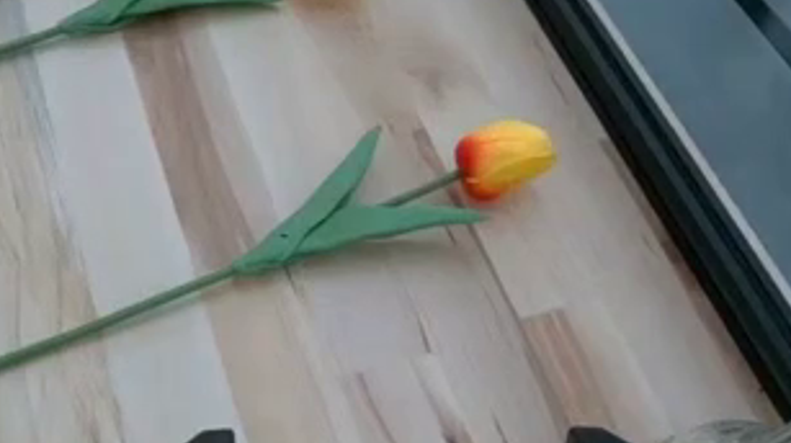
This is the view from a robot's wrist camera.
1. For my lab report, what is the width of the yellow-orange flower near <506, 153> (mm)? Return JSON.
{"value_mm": 29}
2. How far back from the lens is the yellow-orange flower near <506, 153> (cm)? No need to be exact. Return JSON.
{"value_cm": 38}
